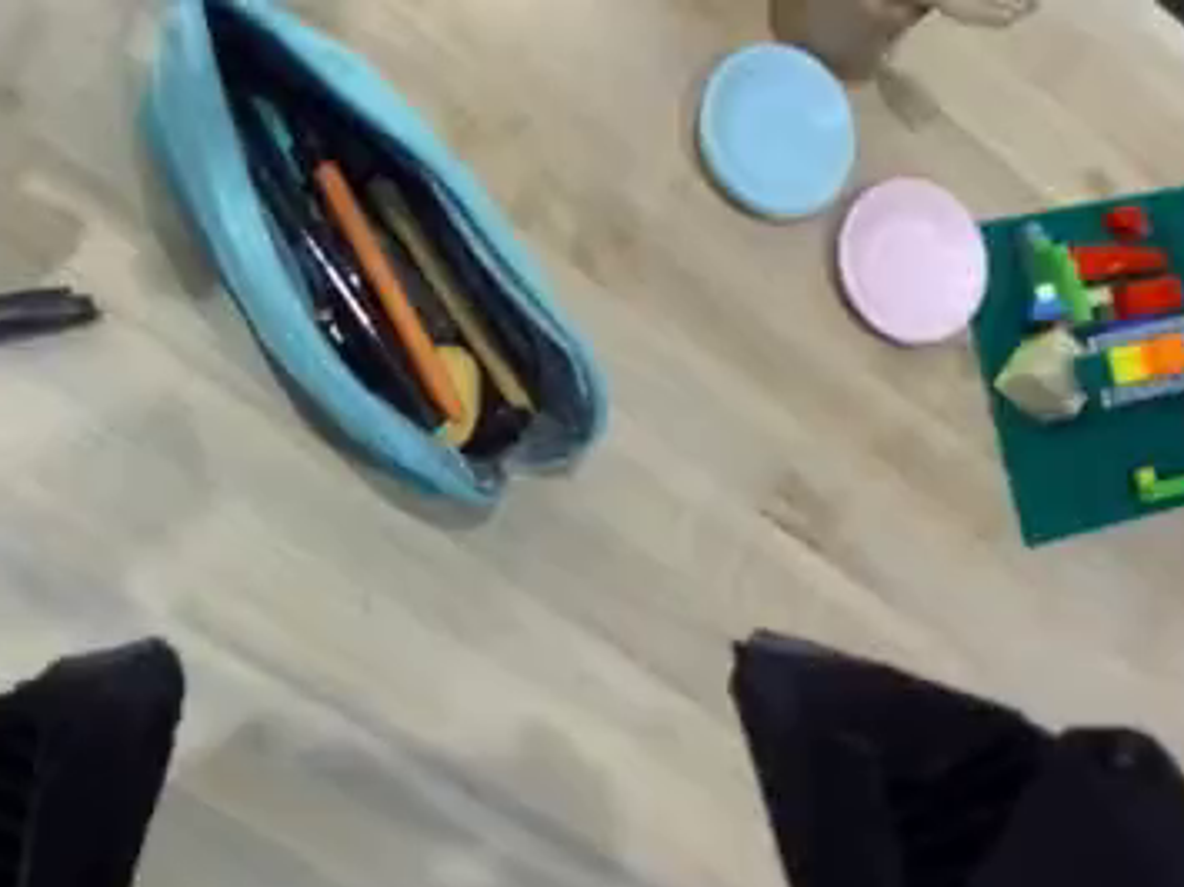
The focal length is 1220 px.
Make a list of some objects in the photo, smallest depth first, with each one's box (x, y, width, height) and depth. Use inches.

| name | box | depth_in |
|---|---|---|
| orange pencil | [310, 160, 157, 260] | 19.0 |
| blue pencil case | [143, 0, 464, 507] | 19.2 |
| blue round coaster | [700, 43, 157, 177] | 22.3 |
| pink round coaster | [837, 177, 150, 166] | 23.0 |
| colorful lego brick | [1071, 247, 96, 36] | 23.7 |

